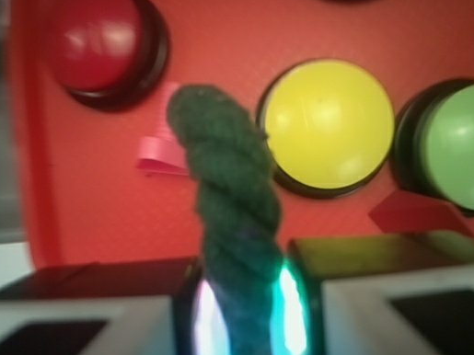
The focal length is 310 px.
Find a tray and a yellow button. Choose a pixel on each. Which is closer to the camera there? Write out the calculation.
Tray: at (469, 11), depth ≈ 19.1 cm
Yellow button: at (327, 113), depth ≈ 16.1 cm
Depths: 16.1 < 19.1
Closer to the camera: yellow button
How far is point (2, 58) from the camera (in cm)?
22.8
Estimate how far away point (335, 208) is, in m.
0.199
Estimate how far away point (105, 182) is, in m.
0.215
